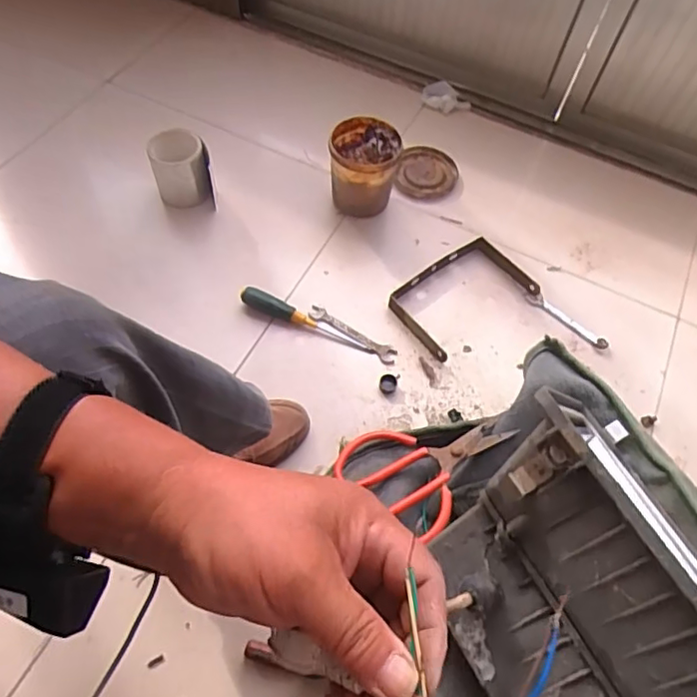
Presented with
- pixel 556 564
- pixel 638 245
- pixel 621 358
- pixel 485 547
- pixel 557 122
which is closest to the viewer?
pixel 556 564

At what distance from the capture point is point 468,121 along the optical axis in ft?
3.71

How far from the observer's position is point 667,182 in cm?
106.5

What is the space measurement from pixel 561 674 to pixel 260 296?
0.68 meters

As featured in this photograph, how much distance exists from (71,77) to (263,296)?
749 millimetres

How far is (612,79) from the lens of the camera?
1040mm

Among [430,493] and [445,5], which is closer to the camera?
[430,493]

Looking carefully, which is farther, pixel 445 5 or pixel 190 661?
pixel 445 5

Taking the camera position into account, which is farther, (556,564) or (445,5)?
(445,5)

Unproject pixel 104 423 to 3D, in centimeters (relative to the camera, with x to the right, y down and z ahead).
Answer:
(-11.1, 3.4, 26.3)

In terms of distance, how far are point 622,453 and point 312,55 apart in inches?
46.13

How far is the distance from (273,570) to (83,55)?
4.367ft

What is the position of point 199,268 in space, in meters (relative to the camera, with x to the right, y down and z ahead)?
(-0.251, -0.136, 0.965)

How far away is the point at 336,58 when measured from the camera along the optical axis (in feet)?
4.34

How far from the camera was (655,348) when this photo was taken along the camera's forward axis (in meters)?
0.92

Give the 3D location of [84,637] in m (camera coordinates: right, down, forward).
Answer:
(-0.319, 0.349, 0.704)

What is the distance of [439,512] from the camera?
1.574ft

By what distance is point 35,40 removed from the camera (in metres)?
1.24

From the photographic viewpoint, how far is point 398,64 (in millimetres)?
1219

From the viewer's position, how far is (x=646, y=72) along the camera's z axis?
1.00 m

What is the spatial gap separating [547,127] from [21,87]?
3.784 ft

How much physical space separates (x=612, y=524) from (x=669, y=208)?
35.54 inches

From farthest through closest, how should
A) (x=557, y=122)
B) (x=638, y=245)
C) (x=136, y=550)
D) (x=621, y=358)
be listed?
(x=557, y=122) > (x=638, y=245) > (x=621, y=358) > (x=136, y=550)
